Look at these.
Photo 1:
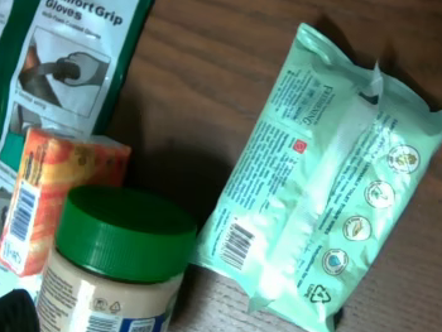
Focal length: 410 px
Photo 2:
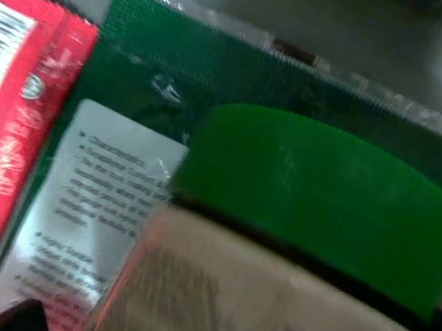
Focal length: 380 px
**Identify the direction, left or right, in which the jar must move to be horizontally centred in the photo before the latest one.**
right

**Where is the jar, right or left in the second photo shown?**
right

